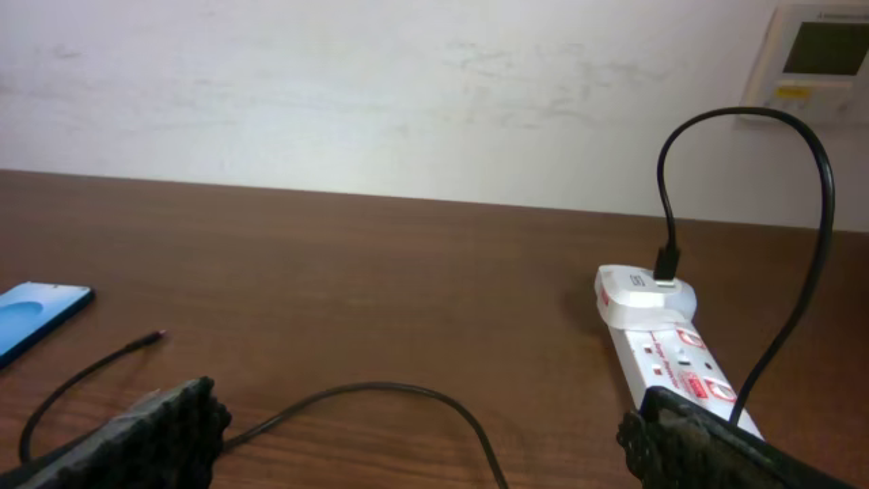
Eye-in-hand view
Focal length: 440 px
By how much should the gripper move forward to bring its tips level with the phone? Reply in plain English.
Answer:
About 24.7 cm along the axis.
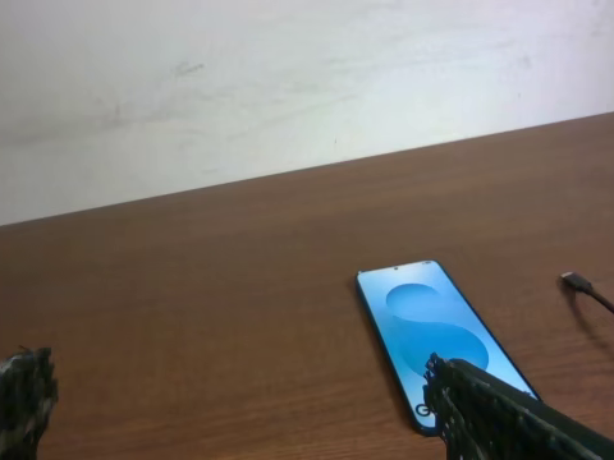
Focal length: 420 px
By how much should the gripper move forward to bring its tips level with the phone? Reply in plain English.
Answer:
About 17.8 cm along the axis.
